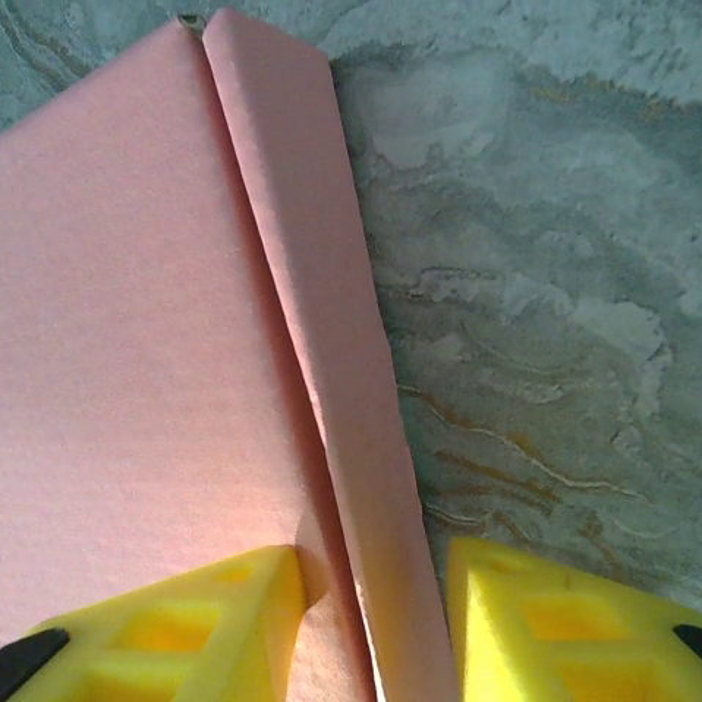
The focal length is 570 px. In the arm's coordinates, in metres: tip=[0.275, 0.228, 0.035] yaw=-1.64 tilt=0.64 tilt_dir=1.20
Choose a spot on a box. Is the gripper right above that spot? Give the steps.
Box: at (85, 365)
Going straight down, the gripper lands at: (371, 567)
Offset right in the image ≈ -0.054 m
Offset up in the image ≈ 0.029 m
Image right, in the arm's axes = (cos(yaw), sin(yaw)) = (cos(-1.64), sin(-1.64)) = (-0.069, -0.998)
Image up, in the arm's axes = (-sin(yaw), cos(yaw)) = (0.998, -0.069)
Move = offset right × image right + offset up × image up = -0.054 × (-0.069, -0.998) + 0.029 × (0.998, -0.069) = (0.033, 0.052) m
New position = tip + move = (0.275, 0.228) + (0.033, 0.052) = (0.308, 0.280) m
Distance to move = √(0.033² + 0.052²) = 0.062 m
Lined up (within 0.02 m)? 0.062 ≥ 0.02, so no
